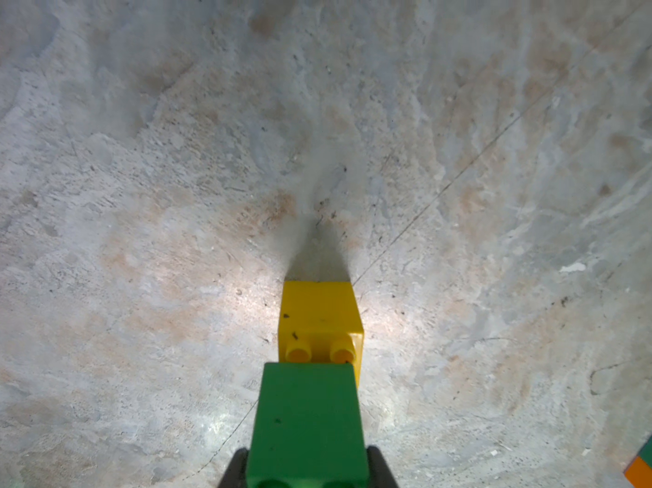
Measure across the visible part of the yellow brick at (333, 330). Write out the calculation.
Actual size ≈ 3.4 cm
Edges: (278, 325), (364, 334)
Apparent size = √((364 - 278)² + (334 - 325)²) = 86 px
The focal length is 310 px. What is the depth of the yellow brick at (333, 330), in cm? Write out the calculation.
Distance from the camera = focal length · actual size / apparent size = 310 · 3.4 / 86 = 12.3 cm
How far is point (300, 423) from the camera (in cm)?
9.1
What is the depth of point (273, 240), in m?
0.140
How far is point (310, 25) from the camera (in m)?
0.106
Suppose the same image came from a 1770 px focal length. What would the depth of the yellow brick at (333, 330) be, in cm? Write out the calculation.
Distance from the camera = focal length · actual size / apparent size = 1770 · 3.4 / 86 = 70.0 cm
